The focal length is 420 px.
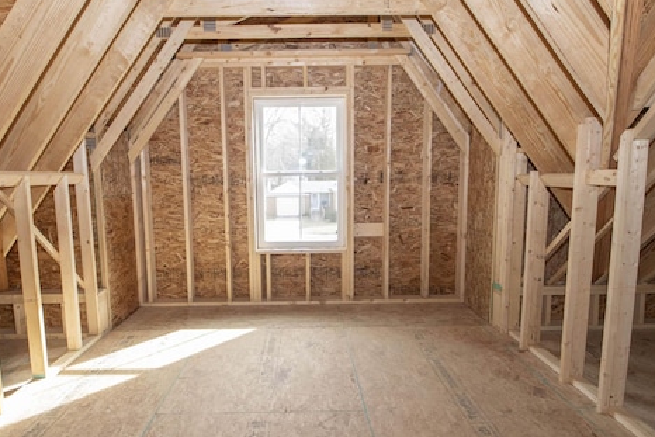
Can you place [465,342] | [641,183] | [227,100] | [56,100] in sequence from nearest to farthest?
1. [641,183]
2. [56,100]
3. [465,342]
4. [227,100]

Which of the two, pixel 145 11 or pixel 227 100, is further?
pixel 227 100

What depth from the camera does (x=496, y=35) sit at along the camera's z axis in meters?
2.85

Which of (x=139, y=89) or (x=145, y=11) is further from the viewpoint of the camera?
(x=139, y=89)

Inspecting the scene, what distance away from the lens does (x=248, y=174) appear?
4797 mm

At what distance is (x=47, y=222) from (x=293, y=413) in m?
2.95

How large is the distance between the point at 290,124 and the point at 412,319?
254 centimetres

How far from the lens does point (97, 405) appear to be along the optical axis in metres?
2.67

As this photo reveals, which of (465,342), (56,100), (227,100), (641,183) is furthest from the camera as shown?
(227,100)

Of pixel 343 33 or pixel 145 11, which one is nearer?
pixel 145 11

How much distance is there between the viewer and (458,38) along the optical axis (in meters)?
3.22

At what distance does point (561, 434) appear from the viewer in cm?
240

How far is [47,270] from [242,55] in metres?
2.91

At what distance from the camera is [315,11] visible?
3251 mm

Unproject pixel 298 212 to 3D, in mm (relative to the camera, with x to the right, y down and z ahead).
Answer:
(-348, -65, 4993)

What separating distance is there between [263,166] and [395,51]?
190 cm

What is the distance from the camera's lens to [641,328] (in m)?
4.17

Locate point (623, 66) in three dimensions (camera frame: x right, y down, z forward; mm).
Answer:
(1537, -789, 2262)

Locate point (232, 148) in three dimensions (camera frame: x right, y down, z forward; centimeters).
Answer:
(-110, -81, 482)

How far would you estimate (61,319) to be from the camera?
402 cm

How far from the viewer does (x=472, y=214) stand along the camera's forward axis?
469 cm

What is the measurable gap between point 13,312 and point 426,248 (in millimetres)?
4363

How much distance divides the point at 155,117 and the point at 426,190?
124 inches
